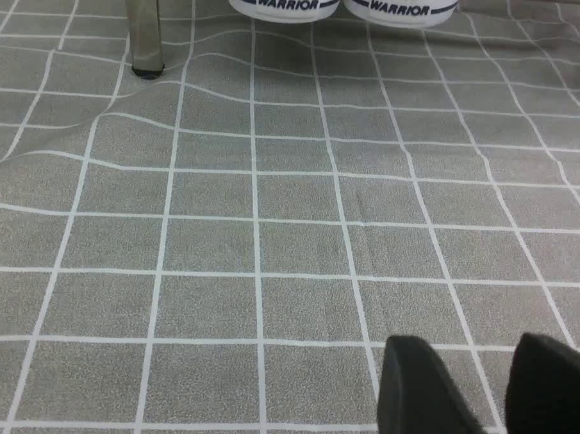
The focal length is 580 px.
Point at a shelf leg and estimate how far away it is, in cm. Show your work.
Location: (145, 38)
Edge pixels: (130, 40), (162, 37)
Size in the image = √((162 − 130)² + (40 − 37)²) = 32 px
True size ≈ 2.1 cm
Depth = focal length × true size ÷ size in the image = 580 × 2.1 ÷ 32 = 38.1 cm
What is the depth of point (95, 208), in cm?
30.8
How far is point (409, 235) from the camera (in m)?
0.312
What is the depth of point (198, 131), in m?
0.366
